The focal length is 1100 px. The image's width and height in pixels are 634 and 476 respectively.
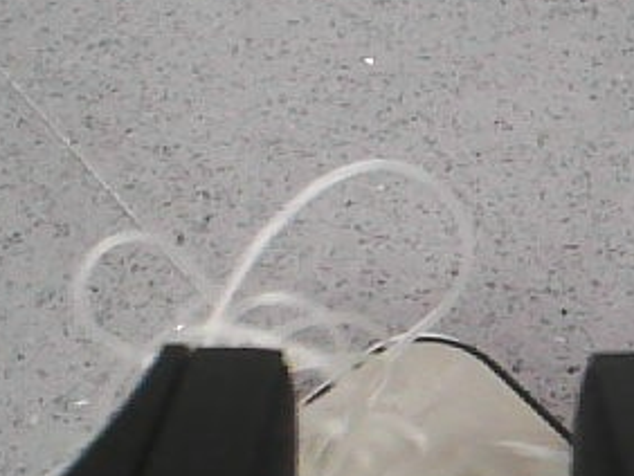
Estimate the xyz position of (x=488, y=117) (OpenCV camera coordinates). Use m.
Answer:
(0.053, -0.037, 0.336)

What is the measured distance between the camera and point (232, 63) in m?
0.36

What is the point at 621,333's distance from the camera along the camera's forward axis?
0.29 meters

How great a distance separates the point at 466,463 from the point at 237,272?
101mm

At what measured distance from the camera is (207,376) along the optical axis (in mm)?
109

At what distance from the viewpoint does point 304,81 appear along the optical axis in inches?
13.79

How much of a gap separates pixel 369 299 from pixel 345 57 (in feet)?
0.31

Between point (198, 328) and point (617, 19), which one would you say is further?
point (617, 19)

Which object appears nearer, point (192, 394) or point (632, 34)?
point (192, 394)

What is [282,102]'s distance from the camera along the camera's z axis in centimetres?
34.5

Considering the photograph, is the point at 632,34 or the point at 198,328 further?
the point at 632,34

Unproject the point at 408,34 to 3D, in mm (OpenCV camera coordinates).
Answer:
(30, -67, 361)

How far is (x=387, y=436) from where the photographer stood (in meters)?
0.23

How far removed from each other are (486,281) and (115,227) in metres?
0.10

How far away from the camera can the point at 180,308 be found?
301mm

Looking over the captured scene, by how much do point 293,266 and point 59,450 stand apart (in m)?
0.07

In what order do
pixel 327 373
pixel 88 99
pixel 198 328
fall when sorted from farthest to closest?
pixel 88 99 → pixel 198 328 → pixel 327 373

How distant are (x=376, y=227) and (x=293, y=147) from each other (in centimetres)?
4.0

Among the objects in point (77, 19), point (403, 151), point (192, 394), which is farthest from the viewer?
point (77, 19)

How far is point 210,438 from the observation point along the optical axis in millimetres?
98

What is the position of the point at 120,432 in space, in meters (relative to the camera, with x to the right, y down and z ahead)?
(-0.017, 0.017, 0.101)

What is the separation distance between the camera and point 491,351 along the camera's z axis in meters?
0.29

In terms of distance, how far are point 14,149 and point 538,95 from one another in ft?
0.52
